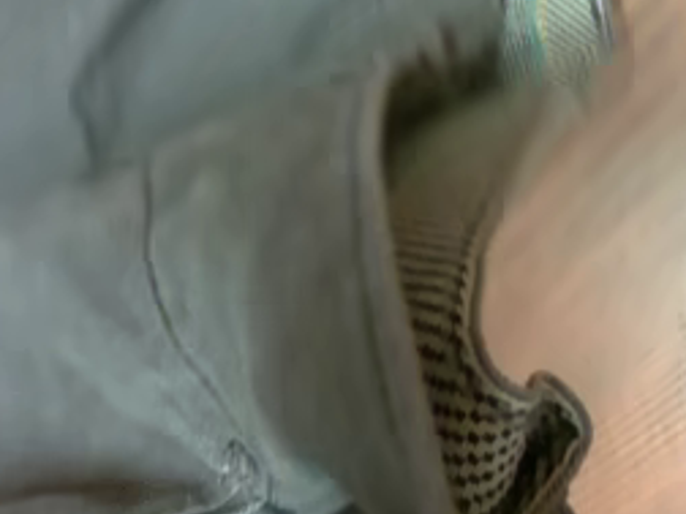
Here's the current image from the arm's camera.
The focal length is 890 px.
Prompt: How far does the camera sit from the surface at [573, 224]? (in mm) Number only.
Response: 277

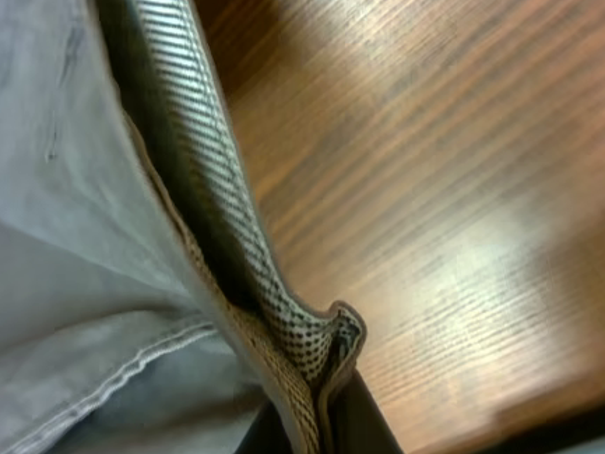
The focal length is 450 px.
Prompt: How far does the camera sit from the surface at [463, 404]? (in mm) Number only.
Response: 261

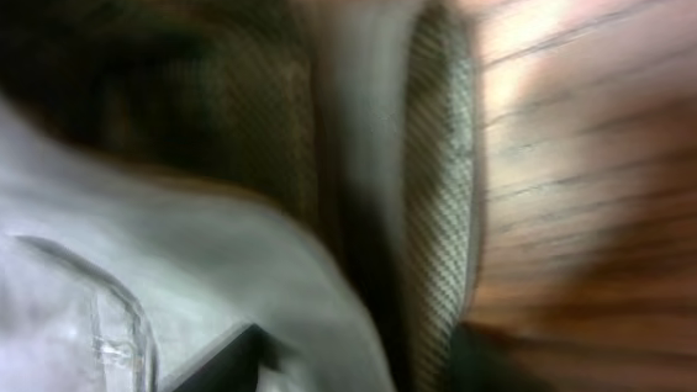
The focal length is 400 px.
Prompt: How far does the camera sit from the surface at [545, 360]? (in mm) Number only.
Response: 86

